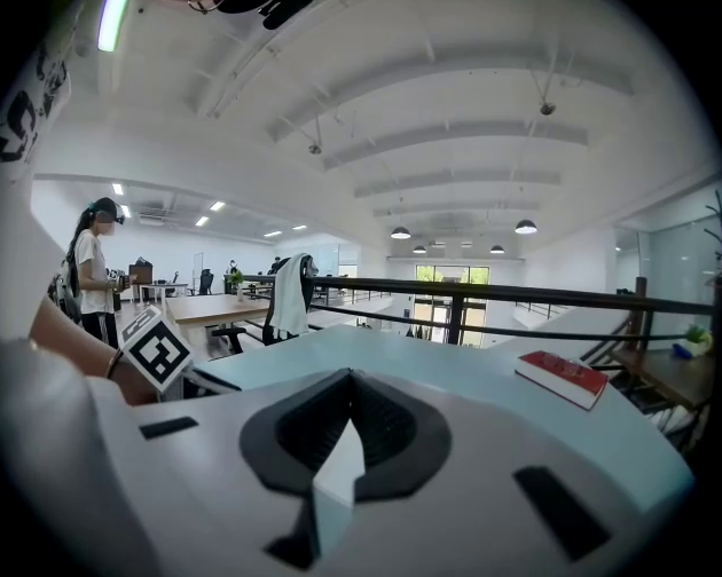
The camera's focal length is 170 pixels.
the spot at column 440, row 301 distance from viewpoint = 262 inches.
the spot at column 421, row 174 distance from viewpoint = 150 inches.
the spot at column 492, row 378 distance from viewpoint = 17 inches.
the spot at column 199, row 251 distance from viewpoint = 157 inches.
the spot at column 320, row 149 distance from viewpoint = 81 inches.
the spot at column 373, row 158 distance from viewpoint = 131 inches.
